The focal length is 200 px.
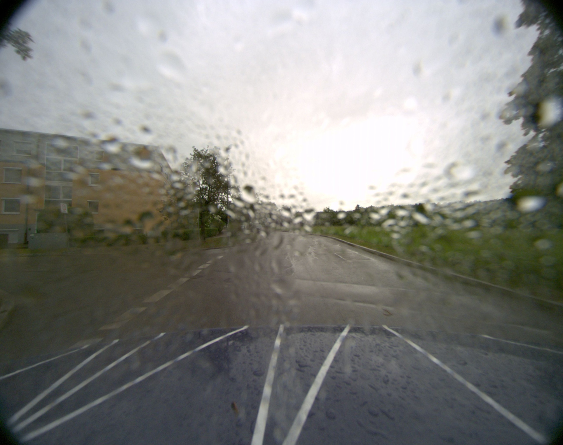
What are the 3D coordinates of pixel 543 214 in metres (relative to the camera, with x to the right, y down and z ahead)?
(6.38, -0.19, 4.78)

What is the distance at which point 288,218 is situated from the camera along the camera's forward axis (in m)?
63.6

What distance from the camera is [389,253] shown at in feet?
28.3

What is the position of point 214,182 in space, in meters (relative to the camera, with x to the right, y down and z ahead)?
(-4.93, -2.92, 14.74)

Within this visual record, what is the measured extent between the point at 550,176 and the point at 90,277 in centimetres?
1289

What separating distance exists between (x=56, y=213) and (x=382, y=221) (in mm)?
65382

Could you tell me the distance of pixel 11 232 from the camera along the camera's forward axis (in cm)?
1765

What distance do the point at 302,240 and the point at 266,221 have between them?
44.0m

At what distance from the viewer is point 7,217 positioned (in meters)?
17.5

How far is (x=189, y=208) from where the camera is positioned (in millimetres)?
15612

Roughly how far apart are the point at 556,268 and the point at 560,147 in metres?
2.75

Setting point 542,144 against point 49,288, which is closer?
point 542,144

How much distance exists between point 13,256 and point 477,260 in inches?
838

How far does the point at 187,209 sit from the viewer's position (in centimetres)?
1541

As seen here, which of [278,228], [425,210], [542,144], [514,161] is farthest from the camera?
[425,210]

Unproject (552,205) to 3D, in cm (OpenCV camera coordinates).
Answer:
(477, -30, 346)

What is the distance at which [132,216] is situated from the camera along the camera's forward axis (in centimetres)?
2050

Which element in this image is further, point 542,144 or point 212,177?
point 212,177

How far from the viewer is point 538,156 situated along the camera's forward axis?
4.24 meters

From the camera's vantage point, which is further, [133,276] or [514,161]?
[133,276]

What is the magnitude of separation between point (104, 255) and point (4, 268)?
3906 mm

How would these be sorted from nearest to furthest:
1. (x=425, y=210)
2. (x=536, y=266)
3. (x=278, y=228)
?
1. (x=536, y=266)
2. (x=278, y=228)
3. (x=425, y=210)

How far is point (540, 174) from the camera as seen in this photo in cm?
450
